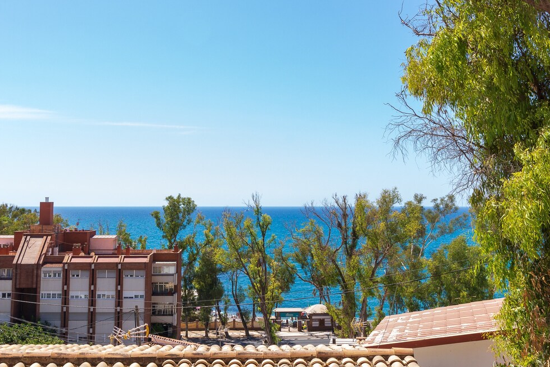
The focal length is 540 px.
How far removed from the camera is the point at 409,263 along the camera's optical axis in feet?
127

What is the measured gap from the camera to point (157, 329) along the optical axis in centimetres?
3977

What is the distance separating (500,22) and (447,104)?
119 cm

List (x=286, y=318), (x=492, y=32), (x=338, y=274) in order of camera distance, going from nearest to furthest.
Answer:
(x=492, y=32), (x=338, y=274), (x=286, y=318)

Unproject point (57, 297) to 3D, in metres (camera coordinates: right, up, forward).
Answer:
(-15.50, -8.12, 37.96)

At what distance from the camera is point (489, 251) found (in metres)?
6.95

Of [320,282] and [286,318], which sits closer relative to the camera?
[320,282]

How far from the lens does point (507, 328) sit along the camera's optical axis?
696 cm

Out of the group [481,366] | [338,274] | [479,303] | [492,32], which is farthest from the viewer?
[338,274]

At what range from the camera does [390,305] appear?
39.2 meters

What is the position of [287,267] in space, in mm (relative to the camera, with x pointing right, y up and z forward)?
(870, -6188, 39925)

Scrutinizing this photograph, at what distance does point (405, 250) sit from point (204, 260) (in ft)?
63.6

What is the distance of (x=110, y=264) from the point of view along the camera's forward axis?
1511 inches

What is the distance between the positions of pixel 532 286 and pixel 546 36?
3015 mm

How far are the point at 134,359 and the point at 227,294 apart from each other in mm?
49288

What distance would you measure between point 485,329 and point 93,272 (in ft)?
114

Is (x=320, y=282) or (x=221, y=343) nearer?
(x=320, y=282)

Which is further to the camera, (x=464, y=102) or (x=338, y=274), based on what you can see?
(x=338, y=274)

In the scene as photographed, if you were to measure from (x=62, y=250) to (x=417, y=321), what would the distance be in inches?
1502

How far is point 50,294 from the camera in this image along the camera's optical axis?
125 ft

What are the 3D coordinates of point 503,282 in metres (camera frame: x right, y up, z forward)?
(2.87, -1.25, 6.95)

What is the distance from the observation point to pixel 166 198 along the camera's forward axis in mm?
53220

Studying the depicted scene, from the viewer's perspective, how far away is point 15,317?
37588mm
